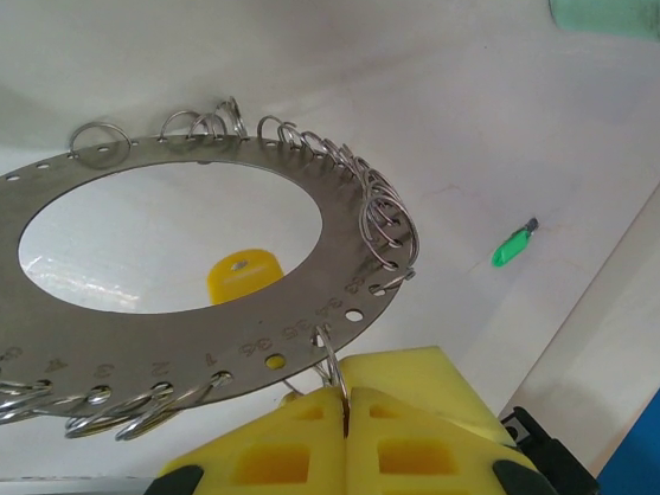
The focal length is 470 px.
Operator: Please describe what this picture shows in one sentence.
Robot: A yellow gripper is positioned at a flat, numbered metal ring strung with small wire loops, with a yellow object visible through its opening and a small green tag lying on the pale surface to the right.
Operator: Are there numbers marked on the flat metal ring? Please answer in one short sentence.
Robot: Yes, numbers are marked on the metal ring.
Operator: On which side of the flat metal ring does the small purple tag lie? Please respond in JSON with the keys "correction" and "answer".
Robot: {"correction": "The small tag is green, not purple.", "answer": "It lies to the right of the flat metal ring."}
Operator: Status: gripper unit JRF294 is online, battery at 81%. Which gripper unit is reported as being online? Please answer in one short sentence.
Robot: The gripper unit reported as online is JRF294.
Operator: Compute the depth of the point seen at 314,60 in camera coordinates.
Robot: roughly 224mm
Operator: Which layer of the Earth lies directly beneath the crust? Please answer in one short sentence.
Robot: The mantle lies directly beneath the Earth's crust.
